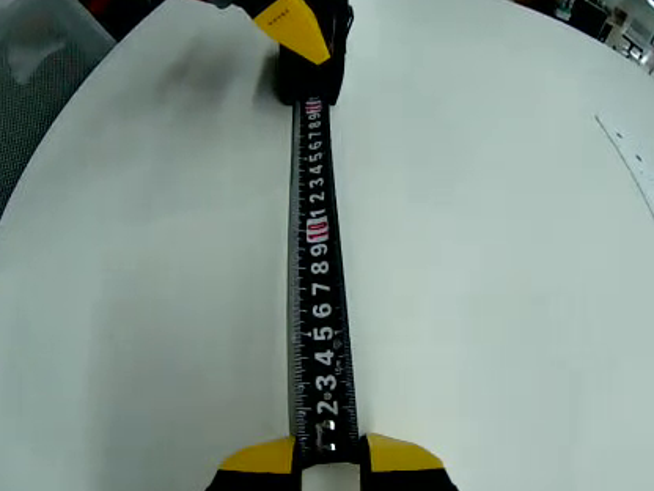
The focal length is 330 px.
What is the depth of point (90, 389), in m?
0.126
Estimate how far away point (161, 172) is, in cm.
18.1
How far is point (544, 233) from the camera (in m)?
0.178
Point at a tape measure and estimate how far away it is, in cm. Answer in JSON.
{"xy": [324, 414], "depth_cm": 11.6}
